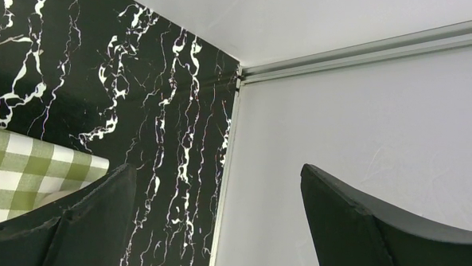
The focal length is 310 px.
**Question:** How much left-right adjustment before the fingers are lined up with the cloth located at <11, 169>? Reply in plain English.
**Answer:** It's 246 millimetres left.

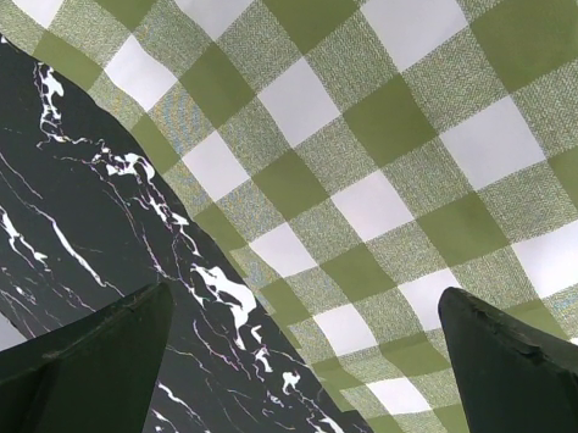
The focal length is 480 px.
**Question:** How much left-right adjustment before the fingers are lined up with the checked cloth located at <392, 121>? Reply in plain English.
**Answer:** It's 29 millimetres right.

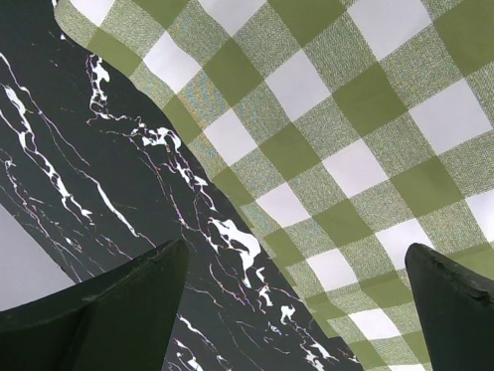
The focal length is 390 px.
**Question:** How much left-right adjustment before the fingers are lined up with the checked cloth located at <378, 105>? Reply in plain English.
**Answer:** It's 35 millimetres right.

